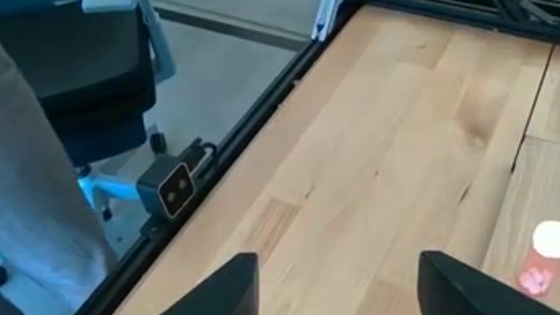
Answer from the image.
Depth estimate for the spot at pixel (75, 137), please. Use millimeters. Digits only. 1081
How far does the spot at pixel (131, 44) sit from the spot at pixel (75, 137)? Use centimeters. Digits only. 22
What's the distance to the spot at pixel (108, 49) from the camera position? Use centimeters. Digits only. 108
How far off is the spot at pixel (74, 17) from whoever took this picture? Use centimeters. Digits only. 118
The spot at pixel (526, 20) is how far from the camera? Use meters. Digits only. 0.67
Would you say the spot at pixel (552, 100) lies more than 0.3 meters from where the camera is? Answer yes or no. Yes.
